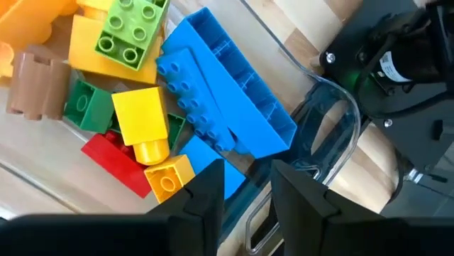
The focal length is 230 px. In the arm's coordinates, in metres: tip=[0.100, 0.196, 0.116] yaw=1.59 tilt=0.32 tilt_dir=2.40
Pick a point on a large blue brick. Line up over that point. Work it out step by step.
Large blue brick: pixel (227, 116)
Where the gripper would land: (215, 138)
Gap right in the image ≈ 0.008 m
Gap up in the image ≈ 0.019 m
Image right, in the arm's axes = (cos(yaw), sin(yaw)) = (cos(1.59), sin(1.59)) = (-0.019, 1.000)
Image up, in the arm's axes = (-sin(yaw), cos(yaw)) = (-1.000, -0.019)
Move = gap right × image right + gap up × image up = 0.008 × (-0.019, 1.000) + 0.019 × (-1.000, -0.019) = (-0.019, 0.008) m
New position = tip + move = (0.100, 0.196) + (-0.019, 0.008) = (0.081, 0.204) m
Length of the move = √((-0.019)² + 0.008²) = 0.021 m
Lined up before the move (within 0.02 m)? 0.021 ≥ 0.02, so no
